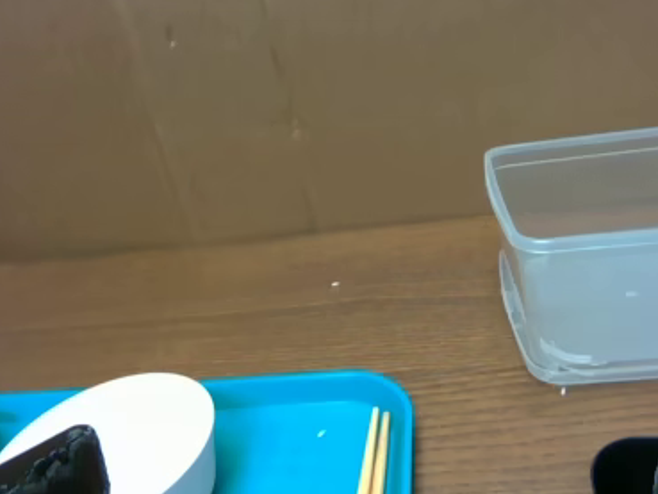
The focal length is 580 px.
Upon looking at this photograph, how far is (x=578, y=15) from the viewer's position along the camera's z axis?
0.509 metres

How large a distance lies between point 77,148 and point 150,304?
0.212 m

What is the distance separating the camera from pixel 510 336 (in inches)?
16.45

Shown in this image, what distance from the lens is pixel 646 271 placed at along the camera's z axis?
0.313m

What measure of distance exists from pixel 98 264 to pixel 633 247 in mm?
586

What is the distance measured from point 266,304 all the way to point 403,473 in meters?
0.256

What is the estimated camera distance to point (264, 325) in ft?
1.642

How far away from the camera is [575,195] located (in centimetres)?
46.6

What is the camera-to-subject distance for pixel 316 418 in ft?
1.228

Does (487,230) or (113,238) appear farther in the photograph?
(113,238)

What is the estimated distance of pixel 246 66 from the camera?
0.585 meters

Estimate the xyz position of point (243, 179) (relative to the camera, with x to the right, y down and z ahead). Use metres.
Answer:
(-0.092, -0.074, 0.645)

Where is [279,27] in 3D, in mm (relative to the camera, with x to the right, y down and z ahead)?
(-47, -211, 561)

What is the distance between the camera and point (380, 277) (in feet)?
1.760

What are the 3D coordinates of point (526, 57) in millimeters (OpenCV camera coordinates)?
(189, -180, 534)

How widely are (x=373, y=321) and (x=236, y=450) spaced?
6.20 inches

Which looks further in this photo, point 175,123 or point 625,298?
point 175,123

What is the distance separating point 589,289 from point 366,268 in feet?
0.854

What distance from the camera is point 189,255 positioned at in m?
0.672

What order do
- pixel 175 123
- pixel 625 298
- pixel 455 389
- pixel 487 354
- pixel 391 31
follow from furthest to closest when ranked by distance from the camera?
pixel 175 123 → pixel 391 31 → pixel 487 354 → pixel 455 389 → pixel 625 298

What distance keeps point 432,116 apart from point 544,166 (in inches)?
6.06

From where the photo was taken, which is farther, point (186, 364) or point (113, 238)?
point (113, 238)

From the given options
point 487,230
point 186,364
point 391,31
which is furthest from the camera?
point 487,230
